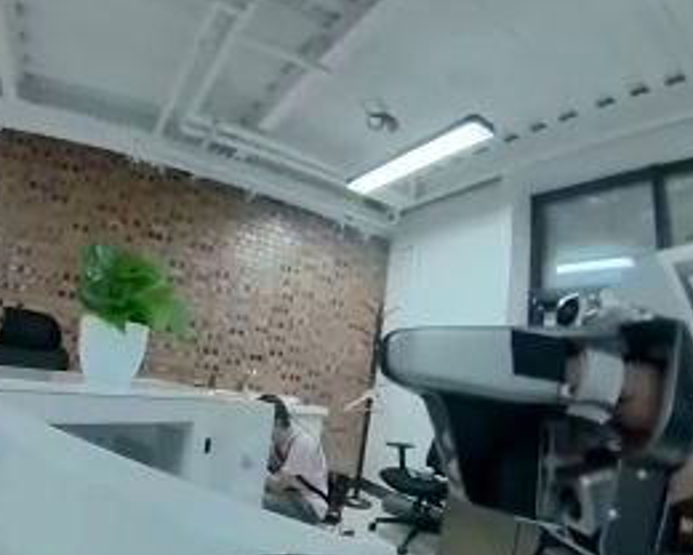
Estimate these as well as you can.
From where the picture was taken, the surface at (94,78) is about 2624 mm away.
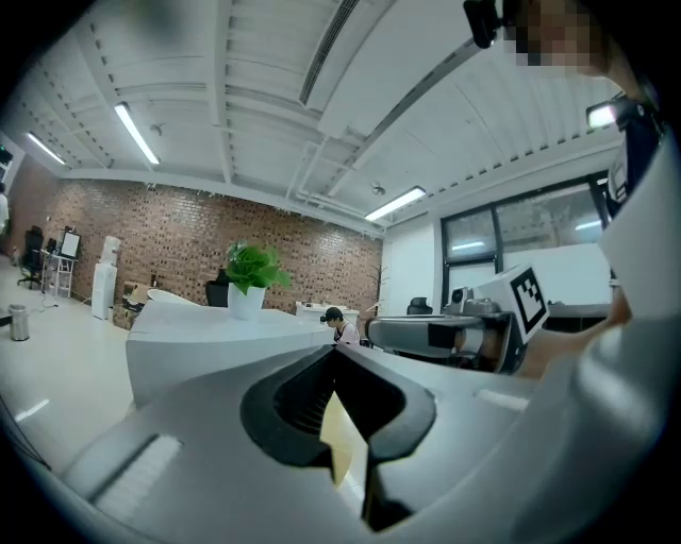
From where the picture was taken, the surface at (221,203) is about 2360 mm away.
